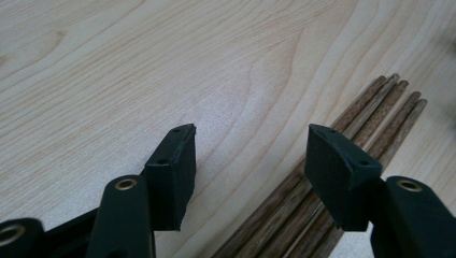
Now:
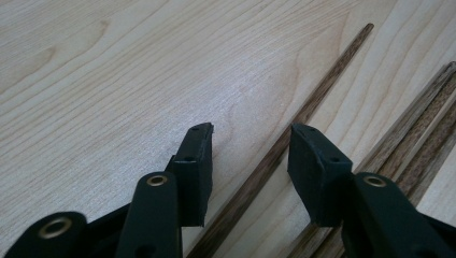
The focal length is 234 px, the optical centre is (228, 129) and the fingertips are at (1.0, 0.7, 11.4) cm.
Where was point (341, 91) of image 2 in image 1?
[292, 102]
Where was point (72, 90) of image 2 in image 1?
[19, 100]
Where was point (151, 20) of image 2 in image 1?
[108, 32]
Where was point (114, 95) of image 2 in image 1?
[64, 104]
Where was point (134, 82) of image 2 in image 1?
[86, 92]
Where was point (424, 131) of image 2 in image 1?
[368, 141]
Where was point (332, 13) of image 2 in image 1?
[287, 28]
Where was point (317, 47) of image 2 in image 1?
[272, 60]
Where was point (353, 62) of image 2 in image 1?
[304, 74]
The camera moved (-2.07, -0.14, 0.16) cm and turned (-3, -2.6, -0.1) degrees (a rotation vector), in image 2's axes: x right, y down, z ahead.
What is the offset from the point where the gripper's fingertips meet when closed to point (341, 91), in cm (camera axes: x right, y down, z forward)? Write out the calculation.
Same point in image 1: (292, 102)
Lens distortion: small
Corrected for the turn = (292, 102) rotated by (3, 2.6, 0.1) degrees = (304, 89)
Shift in x = 304 - 341 = -37 px
Pixels from centre = 304 - 228 = 76 px
Depth = (focal length × move right - pixels from centre × move ahead) / shift = (234 × (-2.07) - 76 × 0.16) / (-37) = (-484.38 - 12.16) / (-37) = -496.54 / (-37) = 13.4 cm
Right of the camera = (x - centre x) × depth / focal length = (341 - 228) × 13.4 / 234 = 6.5 cm
Down from the camera = (y - centre y) × depth / focal length = (91 - 129) × 13.4 / 234 = -2.2 cm
Offset = (right, down, depth) - fingertips = (6.5, -2.2, 13.4) - (1.0, 0.7, 11.4) = (5.5, -2.9, 2.0) cm
Is that point where the fingertips would close? no
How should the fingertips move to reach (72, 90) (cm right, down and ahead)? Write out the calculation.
Same point in image 1: (19, 100)
Lens distortion: small
Corrected for the turn = (19, 100) rotated by (3, 2.6, 0.1) degrees = (36, 88)
Shift in x = 36 - 72 = -36 px
Pixels from centre = 36 - 228 = -192 px
Depth = (focal length × move right - pixels from centre × move ahead) / shift = (234 × (-2.07) - (-192) × 0.16) / (-36) = (-484.38 - (-30.72)) / (-36) = -453.66 / (-36) = 12.6 cm
Right of the camera = (x - centre x) × depth / focal length = (72 - 228) × 12.6 / 234 = -8.4 cm
Down from the camera = (y - centre y) × depth / focal length = (90 - 129) × 12.6 / 234 = -2.1 cm
Offset = (right, down, depth) - fingertips = (-8.4, -2.1, 12.6) - (1.0, 0.7, 11.4) = (-9.4, -2.8, 1.2) cm
Is that point where the fingertips would close? no
